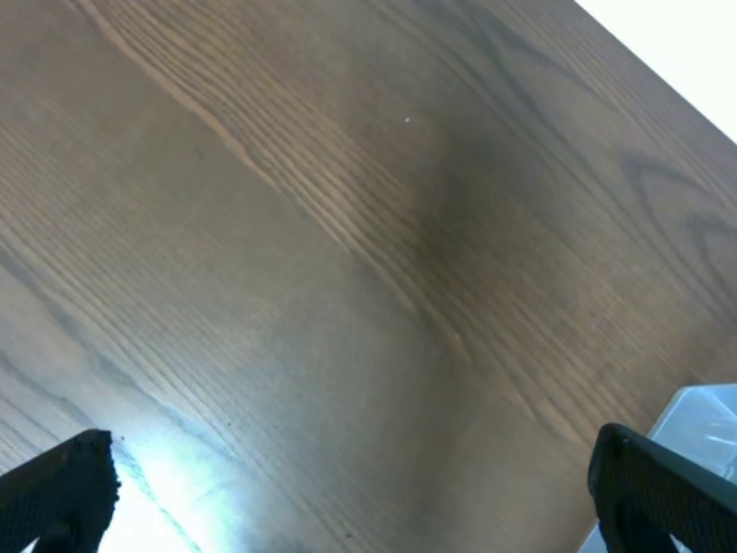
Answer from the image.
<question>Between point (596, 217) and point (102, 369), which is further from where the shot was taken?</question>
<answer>point (596, 217)</answer>
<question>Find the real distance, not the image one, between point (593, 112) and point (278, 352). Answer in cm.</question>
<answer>approx. 38 cm</answer>
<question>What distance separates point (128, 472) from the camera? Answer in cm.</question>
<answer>approx. 37 cm</answer>
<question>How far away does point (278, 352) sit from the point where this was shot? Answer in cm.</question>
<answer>approx. 40 cm</answer>
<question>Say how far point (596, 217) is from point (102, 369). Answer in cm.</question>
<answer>approx. 45 cm</answer>
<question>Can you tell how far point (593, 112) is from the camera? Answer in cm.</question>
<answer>approx. 49 cm</answer>
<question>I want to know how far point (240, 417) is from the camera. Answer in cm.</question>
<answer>approx. 39 cm</answer>
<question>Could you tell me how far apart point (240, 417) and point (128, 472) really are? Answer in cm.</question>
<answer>approx. 9 cm</answer>
